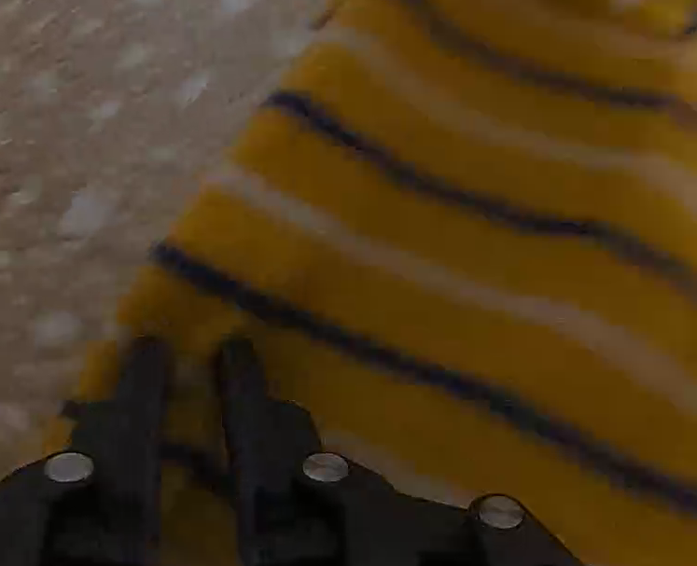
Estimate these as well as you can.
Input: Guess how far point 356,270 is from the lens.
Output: 0.12 meters.
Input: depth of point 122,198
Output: 0.15 meters.
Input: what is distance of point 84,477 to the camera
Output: 0.07 meters.
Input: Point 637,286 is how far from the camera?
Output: 0.11 meters.
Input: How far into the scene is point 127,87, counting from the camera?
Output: 0.17 meters.
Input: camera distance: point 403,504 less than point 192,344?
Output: Yes.
